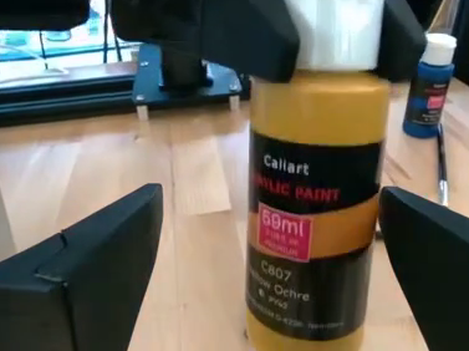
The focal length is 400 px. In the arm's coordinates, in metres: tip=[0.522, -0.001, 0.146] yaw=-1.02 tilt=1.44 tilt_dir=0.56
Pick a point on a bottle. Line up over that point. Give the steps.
Bottle: pixel (319, 115)
Going straight down, the gripper lands at: (269, 202)
Offset right in the image ≈ 0.010 m
Offset up in the image ≈ -0.006 m, after correcting for the viewing angle (in raw pixels, the point is above the landing spot)
Image right, in the arm's axes = (cos(yaw), sin(yaw)) = (cos(-1.02), sin(-1.02)) = (0.523, -0.852)
Image up, in the arm's axes = (-sin(yaw), cos(yaw)) = (0.852, 0.523)
Move = offset right × image right + offset up × image up = 0.010 × (0.523, -0.852) + (-0.006) × (0.852, 0.523) = (0.000, -0.012) m
Target = tip + move = (0.522, -0.001) + (0.000, -0.012) = (0.522, -0.013) m
Distance to move = √(0.000² + (-0.012)²) = 0.012 m
Lined up before moving (within 0.02 m)? 0.012 < 0.02, so yes
